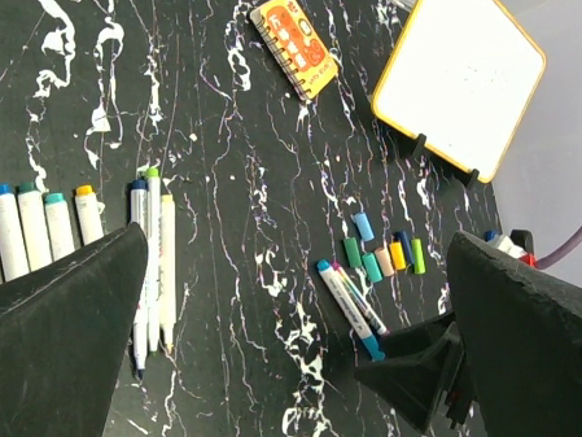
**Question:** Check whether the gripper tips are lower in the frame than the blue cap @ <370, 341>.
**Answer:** No.

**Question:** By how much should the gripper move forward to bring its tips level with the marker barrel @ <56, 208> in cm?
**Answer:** 10.5 cm.

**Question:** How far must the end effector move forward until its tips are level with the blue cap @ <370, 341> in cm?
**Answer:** 11.8 cm.

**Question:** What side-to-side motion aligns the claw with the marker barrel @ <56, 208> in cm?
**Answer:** 15.0 cm left.

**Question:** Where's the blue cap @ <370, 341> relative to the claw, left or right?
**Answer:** Right.

